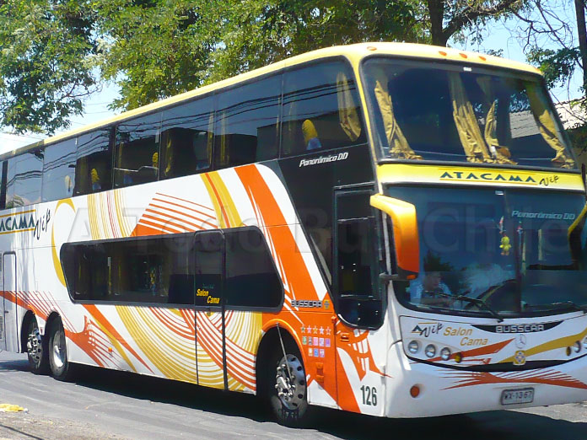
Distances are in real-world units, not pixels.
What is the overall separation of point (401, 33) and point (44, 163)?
23.1 feet

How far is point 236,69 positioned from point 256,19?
1152 millimetres

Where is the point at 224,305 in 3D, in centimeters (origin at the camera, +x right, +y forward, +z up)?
(-90, 1212, -113)

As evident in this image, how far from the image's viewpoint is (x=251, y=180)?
1155cm

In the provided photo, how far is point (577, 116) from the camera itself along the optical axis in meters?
15.8

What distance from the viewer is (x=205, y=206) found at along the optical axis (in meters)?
12.5

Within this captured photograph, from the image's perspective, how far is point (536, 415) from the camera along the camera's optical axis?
457 inches

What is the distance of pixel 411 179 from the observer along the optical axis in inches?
361

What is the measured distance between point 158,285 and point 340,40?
6144 mm

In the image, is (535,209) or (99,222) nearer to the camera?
(535,209)

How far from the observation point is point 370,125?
946 cm

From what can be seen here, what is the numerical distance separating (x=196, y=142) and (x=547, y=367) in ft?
19.1

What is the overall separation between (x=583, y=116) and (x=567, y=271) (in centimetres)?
686

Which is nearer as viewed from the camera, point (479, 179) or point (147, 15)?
point (479, 179)

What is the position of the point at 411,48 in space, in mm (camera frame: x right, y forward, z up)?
(1289, 10068, 1881)

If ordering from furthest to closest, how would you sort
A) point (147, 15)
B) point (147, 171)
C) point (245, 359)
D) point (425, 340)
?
1. point (147, 15)
2. point (147, 171)
3. point (245, 359)
4. point (425, 340)

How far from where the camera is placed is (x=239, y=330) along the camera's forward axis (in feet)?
38.7

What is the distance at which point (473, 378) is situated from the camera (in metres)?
9.12

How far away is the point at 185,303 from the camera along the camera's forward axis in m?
13.0

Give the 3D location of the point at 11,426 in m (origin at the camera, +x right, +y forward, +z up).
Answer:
(-3.10, 10.16, -2.28)

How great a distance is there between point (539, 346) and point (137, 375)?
10759mm

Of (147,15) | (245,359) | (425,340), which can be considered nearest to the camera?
(425,340)

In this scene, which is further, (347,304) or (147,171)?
(147,171)
